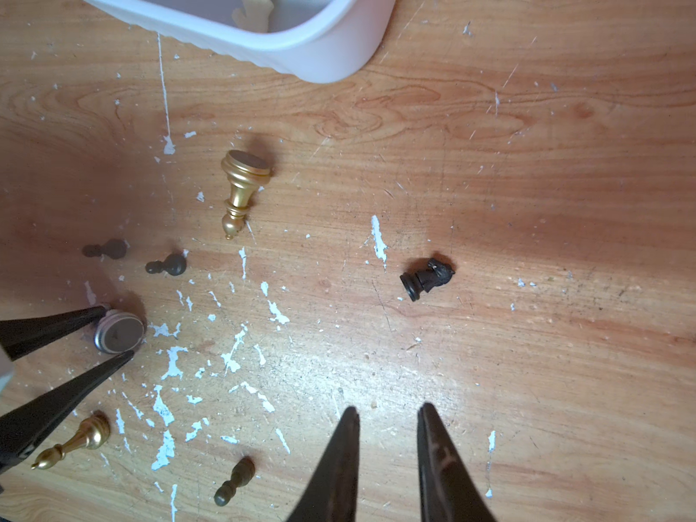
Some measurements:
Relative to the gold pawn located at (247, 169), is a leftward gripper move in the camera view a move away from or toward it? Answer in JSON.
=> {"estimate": "toward"}
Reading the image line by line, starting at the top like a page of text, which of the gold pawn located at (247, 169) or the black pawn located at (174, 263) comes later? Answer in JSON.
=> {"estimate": "the black pawn"}
